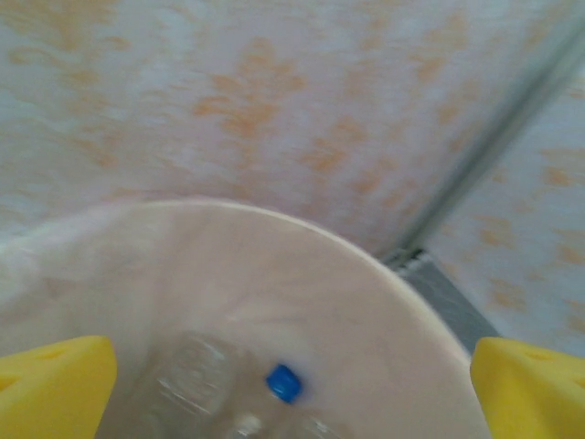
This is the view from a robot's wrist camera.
To grasp the blue cap, what opening width is needed, in mm? Leave out the unit.
=> 30
the depth at the blue cap, in mm? Leave out the unit.
=> 297
